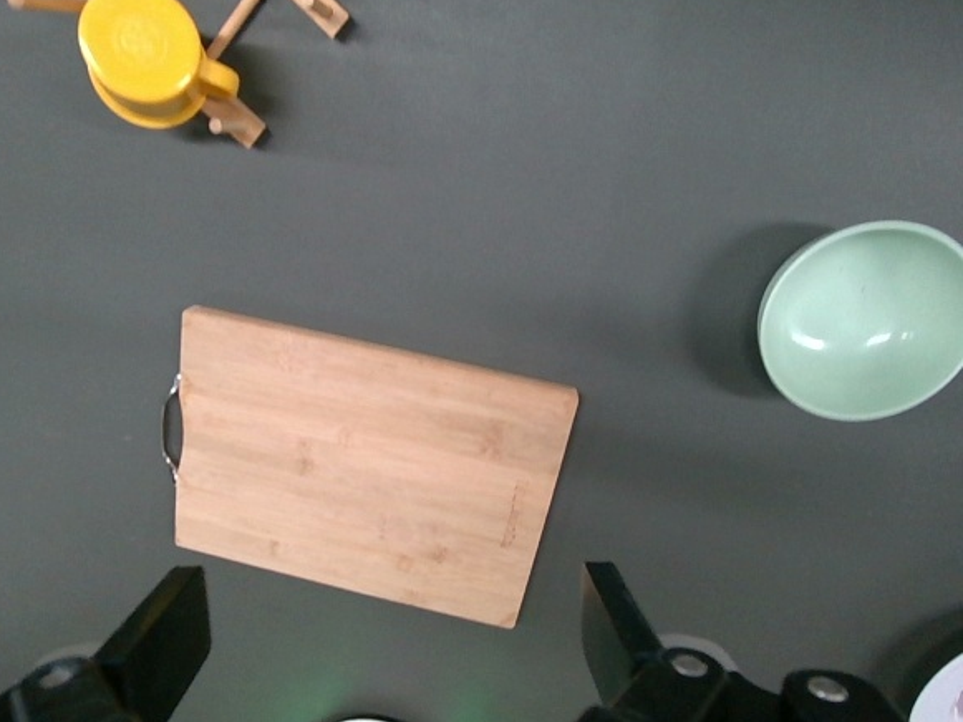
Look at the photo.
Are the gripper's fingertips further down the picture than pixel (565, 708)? No.
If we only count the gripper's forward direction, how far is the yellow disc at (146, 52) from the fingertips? About 23.6 cm.
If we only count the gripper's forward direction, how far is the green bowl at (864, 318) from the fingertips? About 30.2 cm.
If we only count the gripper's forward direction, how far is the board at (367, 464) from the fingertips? About 38.3 cm.
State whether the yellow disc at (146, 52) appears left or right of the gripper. Left.
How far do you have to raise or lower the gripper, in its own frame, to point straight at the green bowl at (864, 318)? Up by 6.8 cm.
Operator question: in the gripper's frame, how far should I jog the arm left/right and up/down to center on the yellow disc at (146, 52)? Left by 16.3 cm; up by 22.8 cm.
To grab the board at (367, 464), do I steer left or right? Left.
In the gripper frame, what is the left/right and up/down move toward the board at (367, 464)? Left by 5.1 cm; down by 5.9 cm.
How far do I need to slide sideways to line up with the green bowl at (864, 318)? Right by 31.7 cm.
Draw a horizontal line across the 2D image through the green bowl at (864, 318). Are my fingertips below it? Yes.
